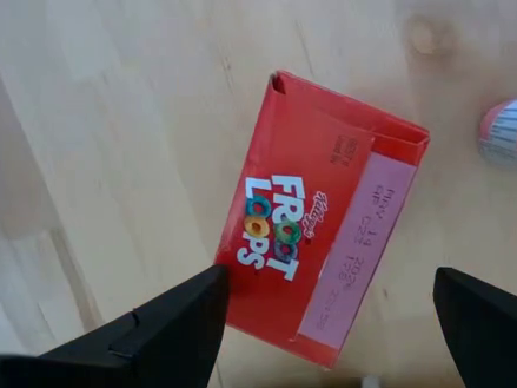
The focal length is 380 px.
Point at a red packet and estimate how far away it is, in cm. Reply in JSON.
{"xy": [335, 152], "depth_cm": 9.4}
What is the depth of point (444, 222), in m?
0.21
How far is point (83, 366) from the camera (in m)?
0.05
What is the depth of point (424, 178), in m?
0.21
